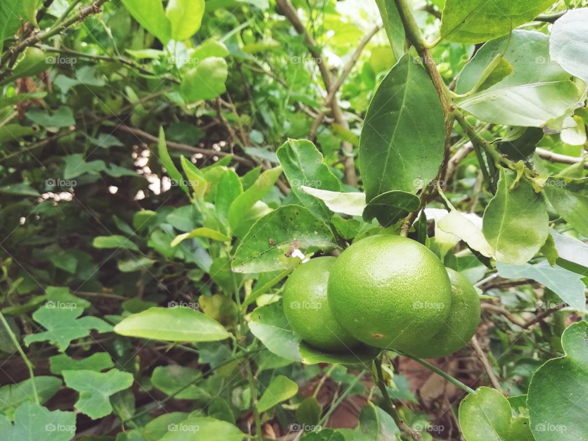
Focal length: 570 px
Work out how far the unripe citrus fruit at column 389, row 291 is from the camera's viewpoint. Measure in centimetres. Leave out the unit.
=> 22.8
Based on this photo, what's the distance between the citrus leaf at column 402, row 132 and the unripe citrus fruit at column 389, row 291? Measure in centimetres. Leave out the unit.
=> 6.6
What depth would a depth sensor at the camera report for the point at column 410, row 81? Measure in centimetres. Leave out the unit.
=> 23.5
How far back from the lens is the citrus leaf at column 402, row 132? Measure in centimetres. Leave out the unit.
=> 24.0
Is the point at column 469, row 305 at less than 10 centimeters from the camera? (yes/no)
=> No.
